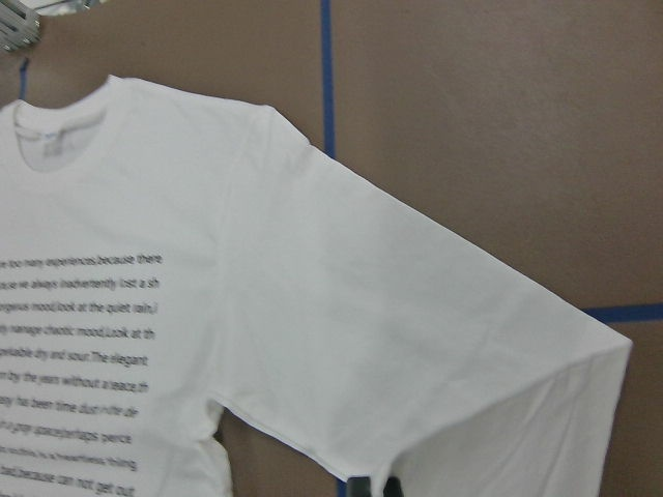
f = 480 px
- Depth of the point at x=79, y=400 from the viewer? In centimetres, please. Number only.
= 39.6
- Depth of the point at x=539, y=234 from the viewer? In centimetres, please. Number only.
= 32.6
- Depth of the point at x=112, y=52 from the viewer? In centimetres, please. Number only.
= 48.9
- Depth of the point at x=107, y=101 from the viewer? In centimetres, please. Number only.
= 45.4
